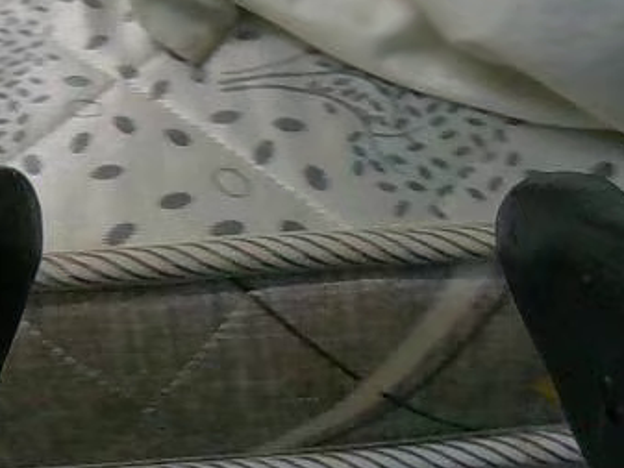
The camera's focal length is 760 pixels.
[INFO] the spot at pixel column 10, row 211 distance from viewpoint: 0.09 meters
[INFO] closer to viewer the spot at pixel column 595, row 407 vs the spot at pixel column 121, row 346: the spot at pixel column 595, row 407
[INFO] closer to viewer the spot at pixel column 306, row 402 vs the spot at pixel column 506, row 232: the spot at pixel column 506, row 232
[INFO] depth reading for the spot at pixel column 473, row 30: 0.20 meters
